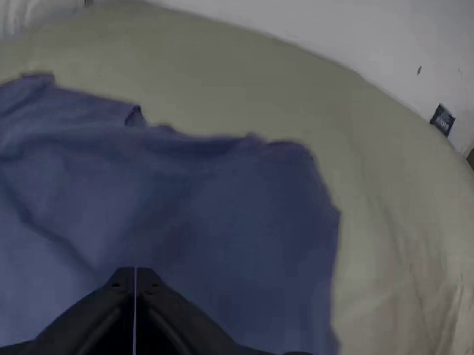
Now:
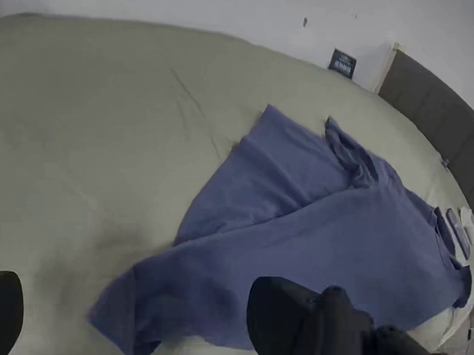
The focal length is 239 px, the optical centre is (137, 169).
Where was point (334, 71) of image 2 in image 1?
[434, 126]
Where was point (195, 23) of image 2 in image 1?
[318, 47]
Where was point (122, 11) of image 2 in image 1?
[244, 18]
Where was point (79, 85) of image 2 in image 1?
[255, 118]
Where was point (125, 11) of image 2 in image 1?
[247, 18]
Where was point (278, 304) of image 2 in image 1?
on the gripper
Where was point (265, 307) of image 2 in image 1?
on the gripper
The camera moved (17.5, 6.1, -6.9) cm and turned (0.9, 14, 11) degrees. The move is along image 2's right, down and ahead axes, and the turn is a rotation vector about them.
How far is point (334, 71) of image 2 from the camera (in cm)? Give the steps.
Same point in image 1: (434, 126)
Lens distortion: too large to triangulate
Depth by eye ~ 90.6 cm
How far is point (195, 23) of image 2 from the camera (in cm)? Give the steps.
Same point in image 1: (318, 47)
Lens distortion: too large to triangulate
Depth by eye ~ 92.8 cm
